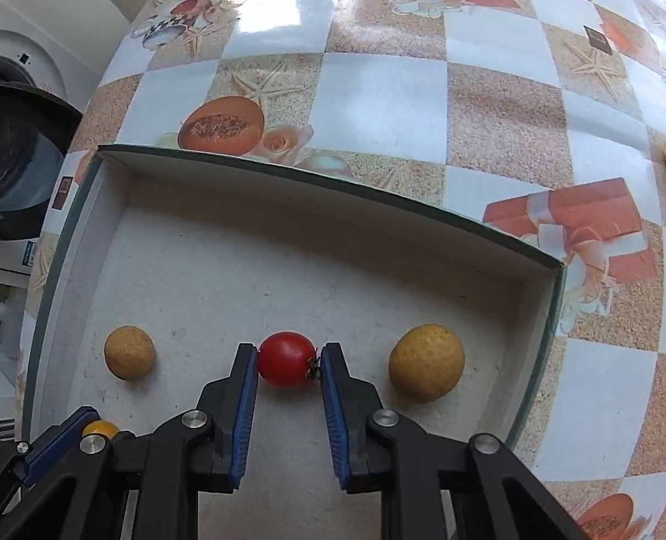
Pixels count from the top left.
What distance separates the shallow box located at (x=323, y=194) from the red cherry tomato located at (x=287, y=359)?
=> Estimated: 5.9 centimetres.
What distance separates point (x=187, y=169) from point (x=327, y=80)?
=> Estimated: 8.5 centimetres.
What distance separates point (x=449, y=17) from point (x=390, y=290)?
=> Estimated: 16.6 centimetres.
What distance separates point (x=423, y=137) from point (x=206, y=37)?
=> Estimated: 16.3 centimetres.
